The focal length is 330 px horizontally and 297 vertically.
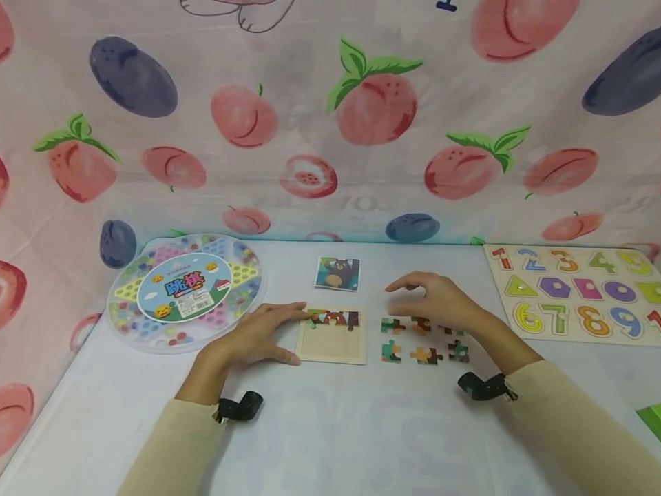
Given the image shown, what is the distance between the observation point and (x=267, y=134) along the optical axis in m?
0.478

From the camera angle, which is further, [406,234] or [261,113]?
[406,234]

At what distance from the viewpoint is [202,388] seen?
401mm

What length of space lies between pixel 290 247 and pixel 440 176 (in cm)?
32.9

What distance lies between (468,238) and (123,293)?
67.1 centimetres

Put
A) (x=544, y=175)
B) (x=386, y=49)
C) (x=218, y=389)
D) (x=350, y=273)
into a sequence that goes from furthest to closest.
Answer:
1. (x=350, y=273)
2. (x=544, y=175)
3. (x=218, y=389)
4. (x=386, y=49)

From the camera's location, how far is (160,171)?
0.551 m

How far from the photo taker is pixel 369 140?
1.585ft

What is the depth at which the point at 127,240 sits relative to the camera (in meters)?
0.636

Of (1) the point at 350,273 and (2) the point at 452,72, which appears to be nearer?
(2) the point at 452,72

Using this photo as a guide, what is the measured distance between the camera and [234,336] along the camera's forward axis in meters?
0.439

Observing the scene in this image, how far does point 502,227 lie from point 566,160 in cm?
16.8

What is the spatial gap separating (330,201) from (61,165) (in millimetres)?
424

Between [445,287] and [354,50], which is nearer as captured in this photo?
[354,50]

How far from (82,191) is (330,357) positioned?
501mm

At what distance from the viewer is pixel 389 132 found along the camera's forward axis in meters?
0.472

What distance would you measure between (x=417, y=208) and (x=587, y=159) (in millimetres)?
254

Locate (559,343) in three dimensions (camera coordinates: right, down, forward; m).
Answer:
(0.361, 0.167, 0.530)

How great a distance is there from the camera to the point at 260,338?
45.6cm

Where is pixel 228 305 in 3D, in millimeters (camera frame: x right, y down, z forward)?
(-178, 112, 572)

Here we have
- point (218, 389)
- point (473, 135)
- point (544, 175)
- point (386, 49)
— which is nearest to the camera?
point (386, 49)

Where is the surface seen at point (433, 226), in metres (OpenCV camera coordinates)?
(0.196, -0.045, 0.638)

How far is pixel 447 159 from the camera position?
50.2 cm
